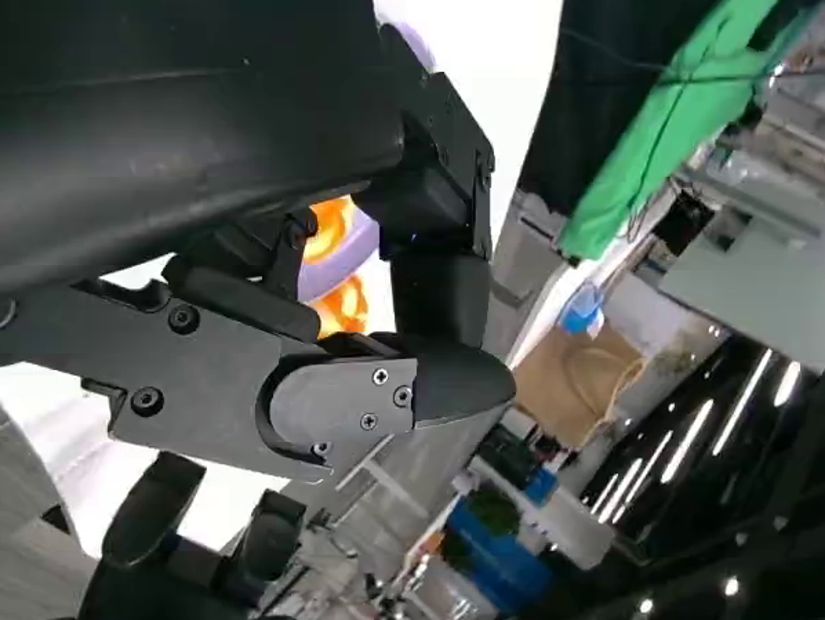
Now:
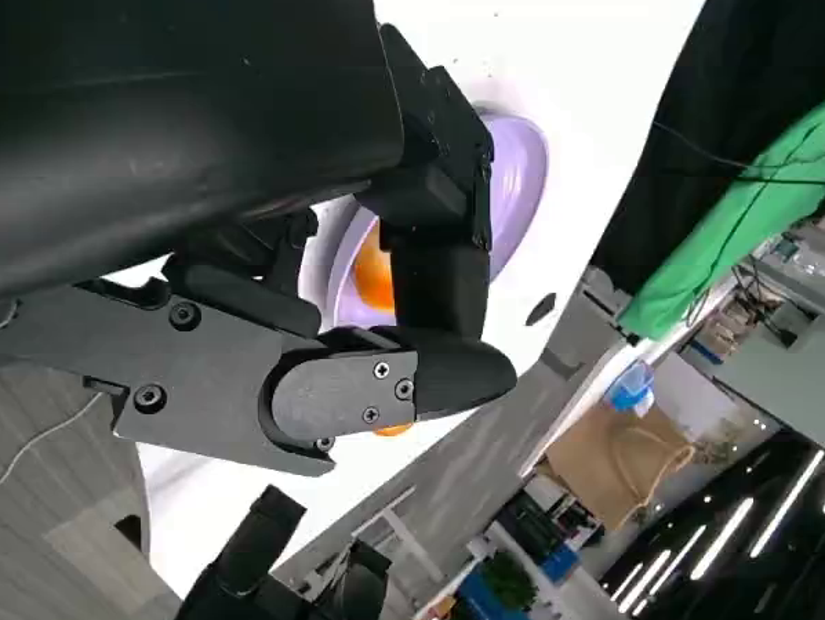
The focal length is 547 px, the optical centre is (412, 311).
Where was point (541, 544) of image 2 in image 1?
[521, 471]
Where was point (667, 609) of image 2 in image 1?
[643, 513]
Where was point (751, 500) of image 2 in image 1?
[710, 403]
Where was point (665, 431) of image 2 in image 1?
[619, 348]
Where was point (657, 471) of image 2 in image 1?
[612, 387]
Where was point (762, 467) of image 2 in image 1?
[718, 371]
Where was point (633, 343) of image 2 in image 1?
[575, 264]
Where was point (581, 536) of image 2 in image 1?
[558, 458]
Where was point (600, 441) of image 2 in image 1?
[556, 365]
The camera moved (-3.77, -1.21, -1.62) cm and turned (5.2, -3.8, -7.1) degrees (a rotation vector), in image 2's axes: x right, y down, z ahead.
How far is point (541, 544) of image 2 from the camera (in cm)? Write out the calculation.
Same point in image 1: (521, 471)
Lens distortion: small
With the camera's turn undone = (521, 471) rotated by (-5.2, 3.8, 7.1) degrees = (539, 545)
Shift in x = 539 − 541 = -2 px, too small to triangulate
Depth by eye ≈ 498.9 cm
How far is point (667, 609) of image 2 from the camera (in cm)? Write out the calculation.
Same point in image 1: (643, 513)
Lens distortion: small
With the camera's turn undone = (643, 513) rotated by (-5.2, 3.8, 7.1) degrees = (666, 611)
Shift in y = 611 − 609 = 2 px, too small to triangulate
Depth by eye ≈ 425.8 cm
